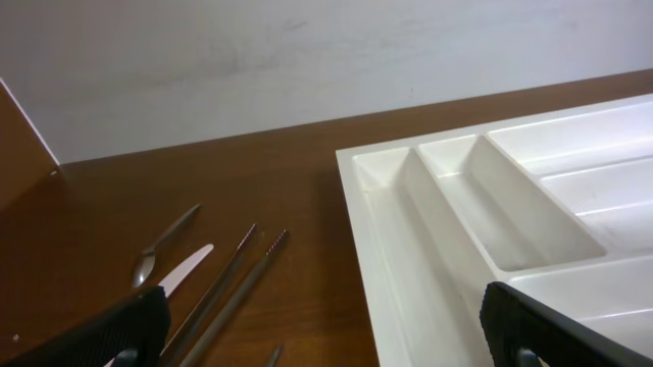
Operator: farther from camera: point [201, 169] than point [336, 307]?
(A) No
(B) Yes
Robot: B
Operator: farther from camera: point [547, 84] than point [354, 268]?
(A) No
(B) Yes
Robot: B
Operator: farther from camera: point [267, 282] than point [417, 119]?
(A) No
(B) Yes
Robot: A
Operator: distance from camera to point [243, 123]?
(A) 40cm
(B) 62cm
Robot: B
